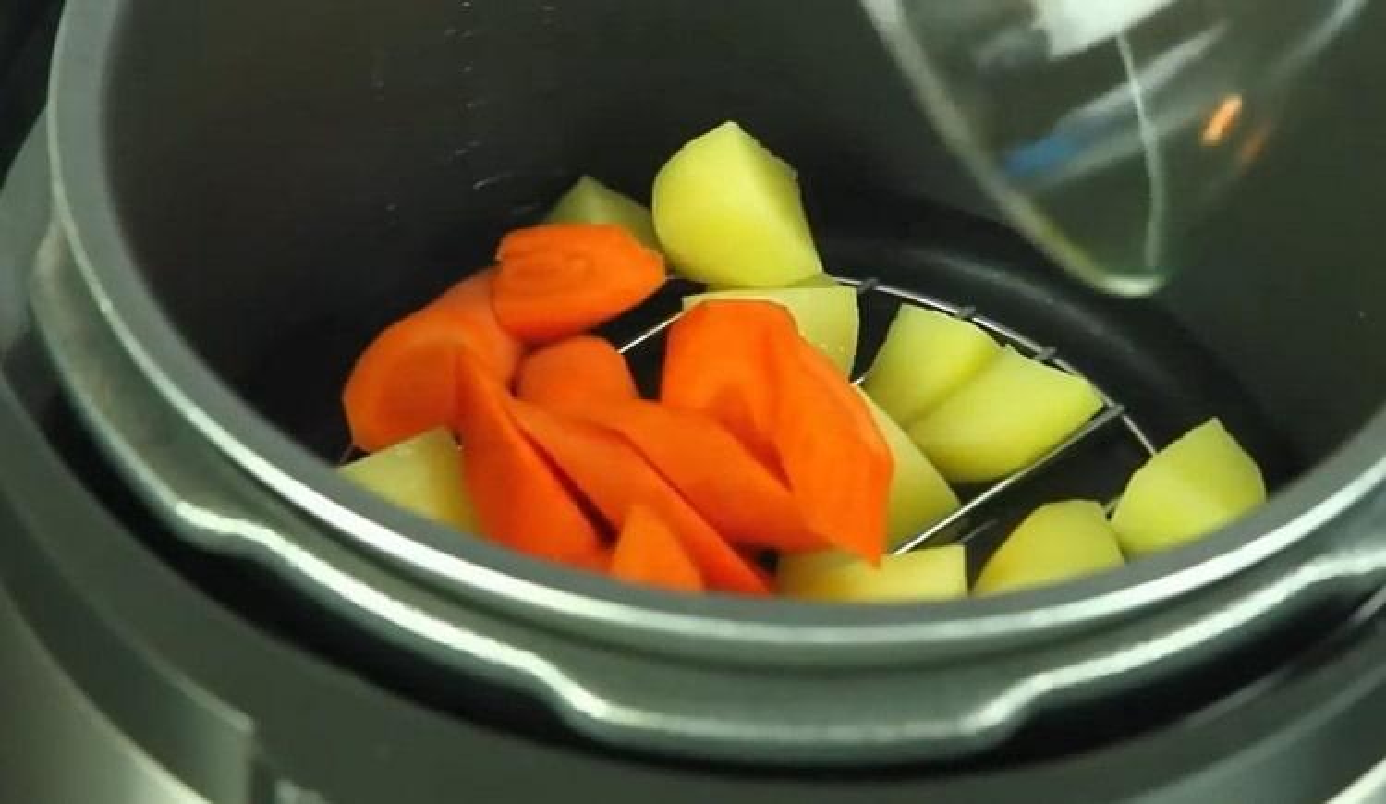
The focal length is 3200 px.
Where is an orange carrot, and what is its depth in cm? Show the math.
Position in the image: (632, 488)
Endpoints: (514, 402), (767, 592)
Span in pixels = sqrt((767 - 514)**2 + (592 - 402)**2) = 316 px
Real span ~ 6.5 cm
Depth = focal length * real span / span in pixels = 3200 * 6.5 / 316 = 65.8 cm
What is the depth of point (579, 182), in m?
0.762
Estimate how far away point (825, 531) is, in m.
0.649
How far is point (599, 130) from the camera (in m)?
0.759
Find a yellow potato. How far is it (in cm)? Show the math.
Position in the image: (1004, 418)
Endpoints: (924, 451), (1091, 383)
Span in pixels = sqrt((1091 - 924)**2 + (451 - 383)**2) = 180 px
Real span ~ 4.0 cm
Depth = focal length * real span / span in pixels = 3200 * 4.0 / 180 = 71.1 cm
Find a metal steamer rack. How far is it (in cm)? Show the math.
Position in the image: (1011, 341)
Endpoints: (675, 315), (1148, 455)
Span in pixels = sqrt((1148 - 675)**2 + (455 - 315)**2) = 493 px
Real span ~ 11.4 cm
Depth = focal length * real span / span in pixels = 3200 * 11.4 / 493 = 74.0 cm
